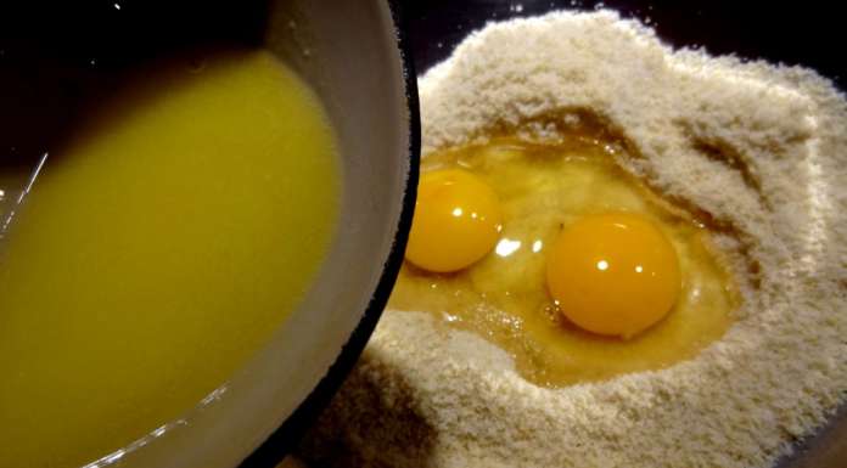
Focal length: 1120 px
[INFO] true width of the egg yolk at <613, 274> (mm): 38
